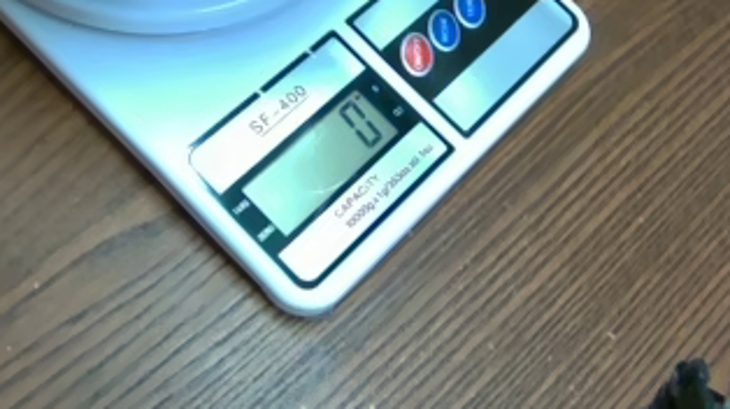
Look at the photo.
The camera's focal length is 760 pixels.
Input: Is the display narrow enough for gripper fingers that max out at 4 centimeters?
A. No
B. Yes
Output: B
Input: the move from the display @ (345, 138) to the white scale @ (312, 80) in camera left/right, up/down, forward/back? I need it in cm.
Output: 1.0 centimeters left, 1.8 centimeters up, 0.5 centimeters forward
